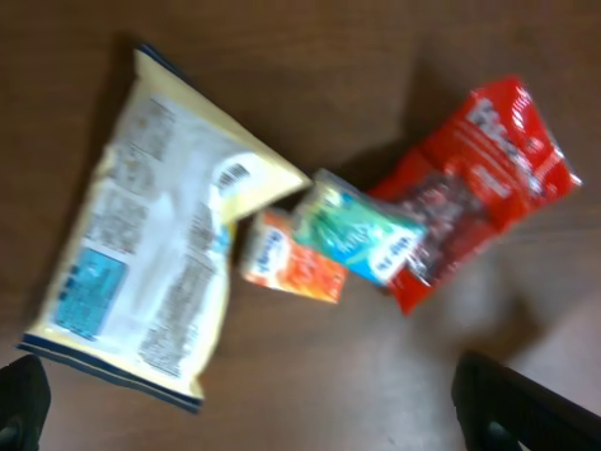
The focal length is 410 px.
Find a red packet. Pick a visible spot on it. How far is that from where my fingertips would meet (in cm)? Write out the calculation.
Where the fingertips would meet: pixel (249, 375), depth ≈ 9.5 cm
Red packet: pixel (486, 170), depth ≈ 28.9 cm
Forward = object depth − fingertip depth = 28.9 − 9.5 = 19.4 cm
Right of the fingertips ≈ 16.4 cm
Down from the fingertips ≈ -7.5 cm
Straight-line distance = √(forward² + right² + down²) = √(19.4² + 16.4² + (-7.5)²) = 26.5 cm
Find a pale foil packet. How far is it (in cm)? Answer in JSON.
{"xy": [186, 175], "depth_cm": 24.7}
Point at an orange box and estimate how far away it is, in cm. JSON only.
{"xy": [282, 266], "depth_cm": 29.2}
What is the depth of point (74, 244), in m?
0.283
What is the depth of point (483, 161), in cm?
28.7
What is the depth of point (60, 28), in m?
0.270
